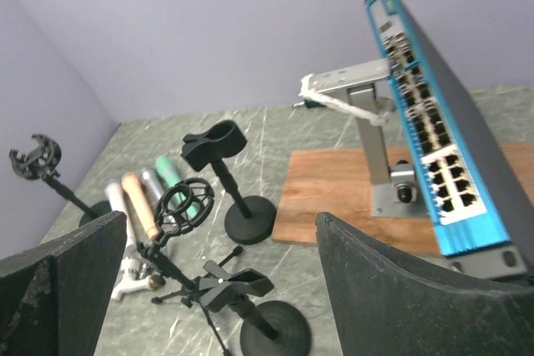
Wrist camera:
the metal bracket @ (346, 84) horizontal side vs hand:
right
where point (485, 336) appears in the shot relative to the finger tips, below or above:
below
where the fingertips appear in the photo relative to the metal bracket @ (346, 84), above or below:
below
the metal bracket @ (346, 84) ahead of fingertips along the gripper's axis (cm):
26.3
